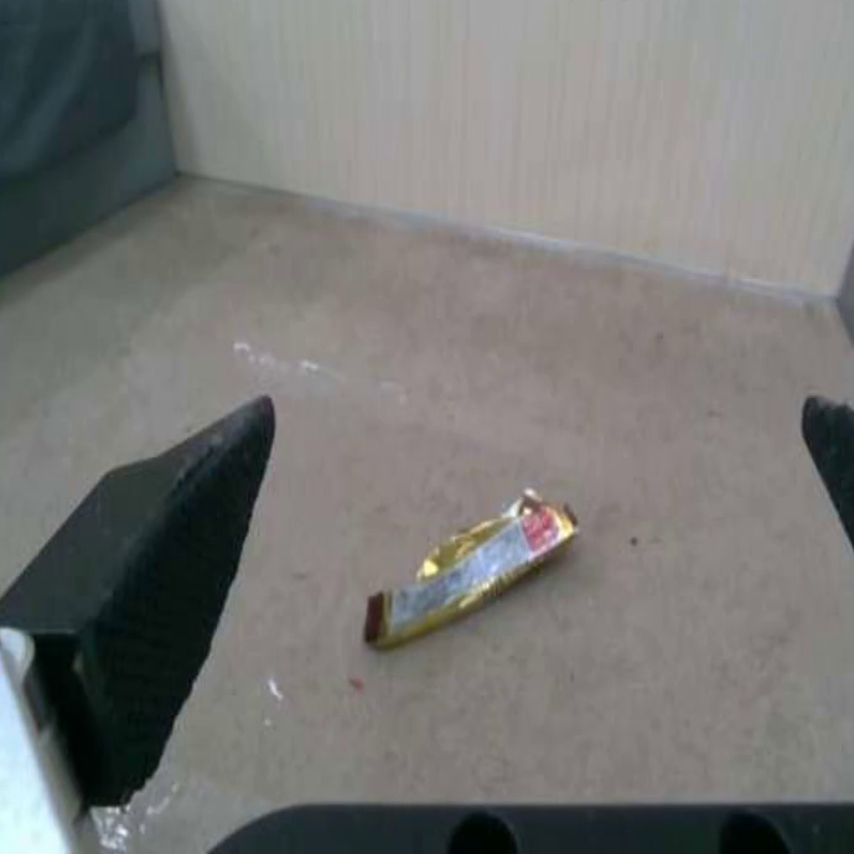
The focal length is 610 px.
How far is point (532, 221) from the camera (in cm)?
106.3
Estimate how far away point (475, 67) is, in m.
0.97
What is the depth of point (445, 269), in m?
0.97
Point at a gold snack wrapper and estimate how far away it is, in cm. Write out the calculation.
Location: (491, 554)
Opposite edges: (364, 634), (567, 508)
Size in pixels = sqrt((567 - 364)^2 + (634 - 508)^2) = 239 px
True size ≈ 19.2 cm
Depth = focal length * true size / size in pixels = 610 * 19.2 / 239 = 49.0 cm
